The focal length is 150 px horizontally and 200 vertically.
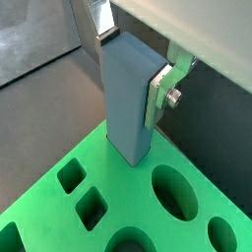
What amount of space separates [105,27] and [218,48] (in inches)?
3.63

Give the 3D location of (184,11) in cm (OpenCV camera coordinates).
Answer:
(2.7, -3.8, 6.8)

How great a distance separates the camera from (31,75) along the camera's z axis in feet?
1.145

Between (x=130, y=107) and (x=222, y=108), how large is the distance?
0.444ft

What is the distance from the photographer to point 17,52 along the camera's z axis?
339 millimetres

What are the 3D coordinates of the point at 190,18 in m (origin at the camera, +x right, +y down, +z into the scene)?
(0.030, -0.036, 0.067)

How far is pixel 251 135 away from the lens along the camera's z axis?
0.179 meters

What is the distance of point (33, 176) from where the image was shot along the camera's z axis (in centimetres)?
23.1

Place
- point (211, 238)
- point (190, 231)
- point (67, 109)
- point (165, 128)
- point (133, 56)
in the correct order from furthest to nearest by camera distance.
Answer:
point (67, 109), point (165, 128), point (211, 238), point (190, 231), point (133, 56)

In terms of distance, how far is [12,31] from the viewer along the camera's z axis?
337 millimetres

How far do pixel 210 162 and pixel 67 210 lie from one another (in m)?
0.197

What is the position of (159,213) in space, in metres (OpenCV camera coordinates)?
(0.038, 0.068, 0.158)

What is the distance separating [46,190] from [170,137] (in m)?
0.195

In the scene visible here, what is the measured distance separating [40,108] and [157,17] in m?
0.286

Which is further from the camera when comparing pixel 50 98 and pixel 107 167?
pixel 50 98

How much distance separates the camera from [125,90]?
128mm

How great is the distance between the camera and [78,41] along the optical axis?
1.313 feet

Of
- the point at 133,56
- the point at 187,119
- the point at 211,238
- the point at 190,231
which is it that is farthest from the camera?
the point at 187,119

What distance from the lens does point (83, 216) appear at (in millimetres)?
189

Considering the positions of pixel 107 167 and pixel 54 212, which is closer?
pixel 54 212

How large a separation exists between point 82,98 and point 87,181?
0.168 meters

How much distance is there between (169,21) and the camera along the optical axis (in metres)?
0.074

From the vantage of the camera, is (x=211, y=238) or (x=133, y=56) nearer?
(x=133, y=56)
